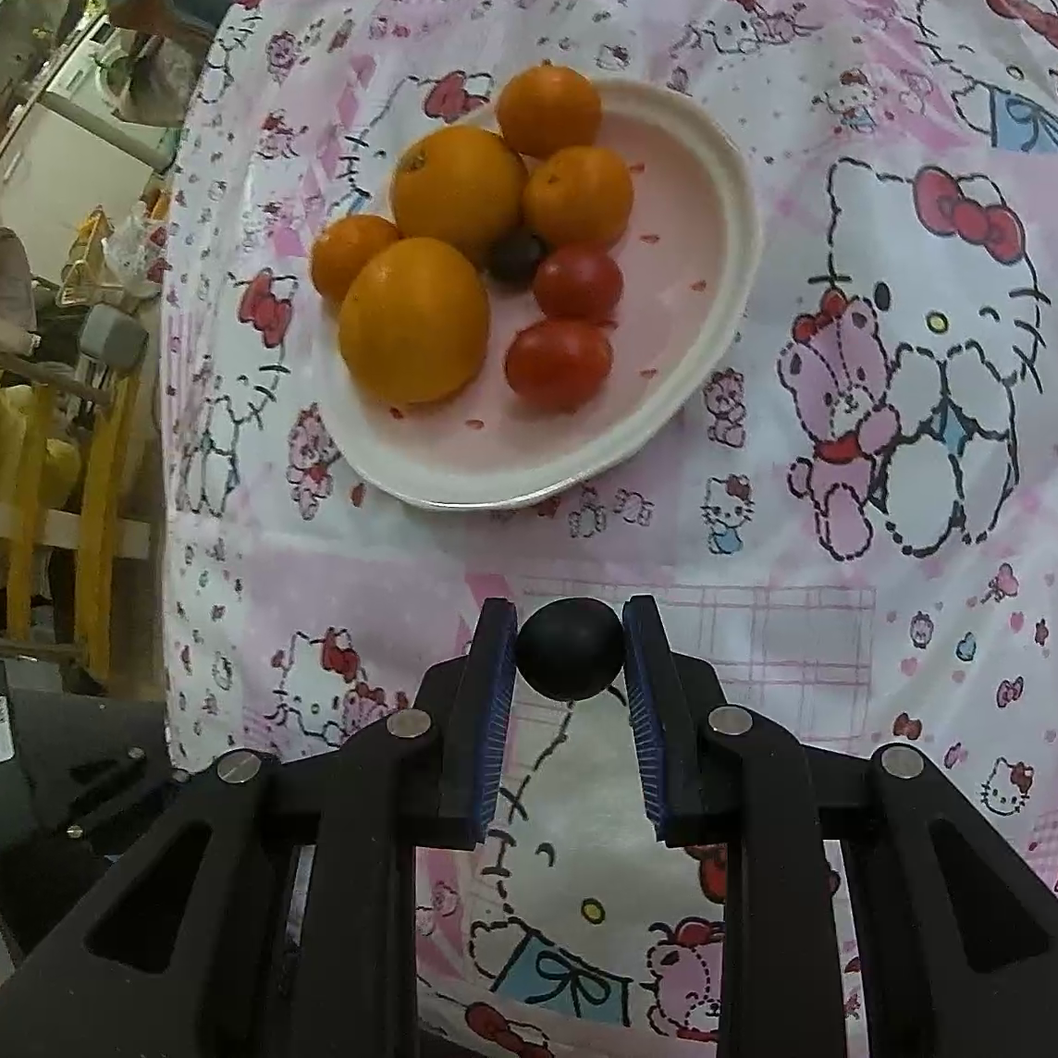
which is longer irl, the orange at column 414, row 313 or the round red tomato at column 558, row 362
The orange.
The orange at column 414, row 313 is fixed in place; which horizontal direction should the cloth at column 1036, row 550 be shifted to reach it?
Left.
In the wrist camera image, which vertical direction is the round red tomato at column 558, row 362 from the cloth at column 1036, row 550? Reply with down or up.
Up.
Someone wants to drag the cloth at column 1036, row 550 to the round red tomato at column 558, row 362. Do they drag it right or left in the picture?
Left.
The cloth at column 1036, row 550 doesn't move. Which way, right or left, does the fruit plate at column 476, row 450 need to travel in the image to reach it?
Right.
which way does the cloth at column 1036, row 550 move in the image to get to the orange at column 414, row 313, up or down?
Up.
